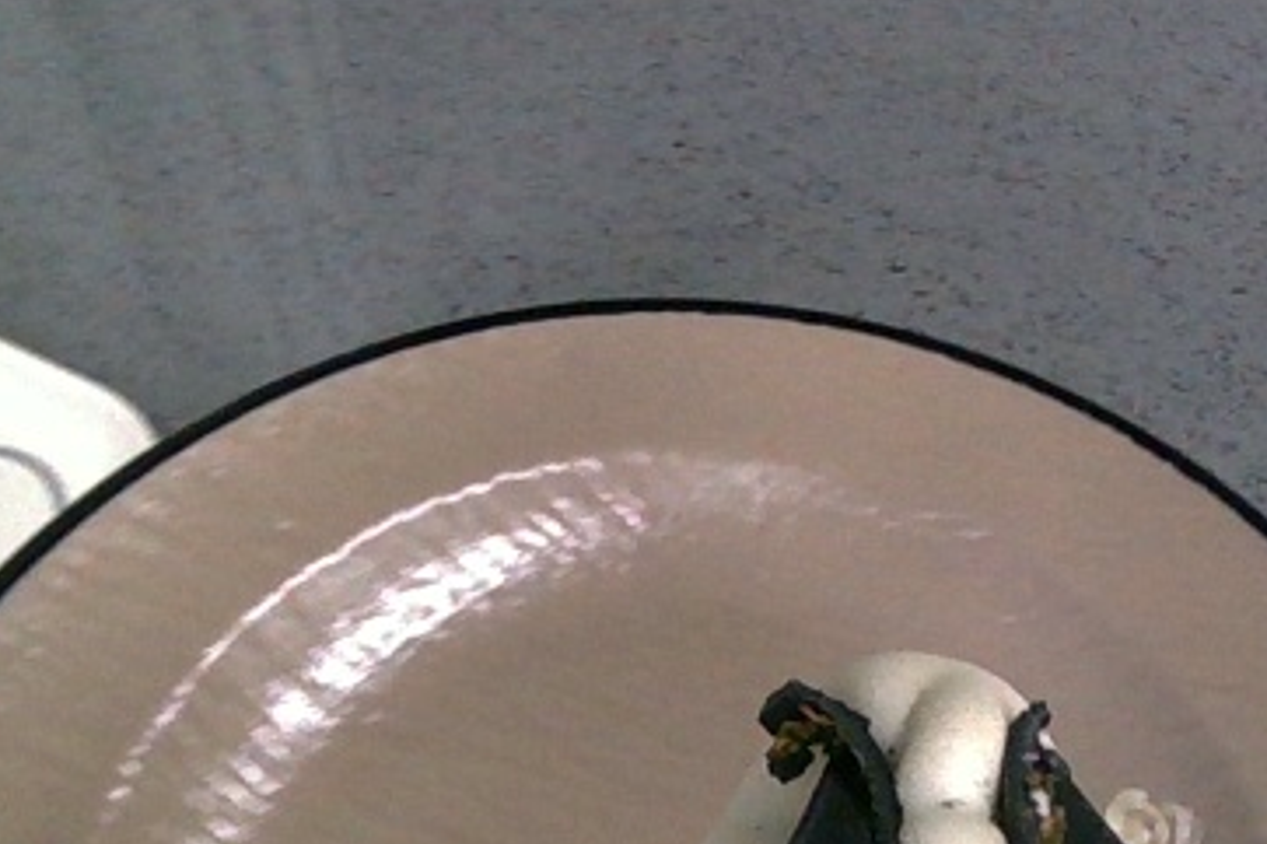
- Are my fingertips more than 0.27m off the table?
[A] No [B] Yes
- A
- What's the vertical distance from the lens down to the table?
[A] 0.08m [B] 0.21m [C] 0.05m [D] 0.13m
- B
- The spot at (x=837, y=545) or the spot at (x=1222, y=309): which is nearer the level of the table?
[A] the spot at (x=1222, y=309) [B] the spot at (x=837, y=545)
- A
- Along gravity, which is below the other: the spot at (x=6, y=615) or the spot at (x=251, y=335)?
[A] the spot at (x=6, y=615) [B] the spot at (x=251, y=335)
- B
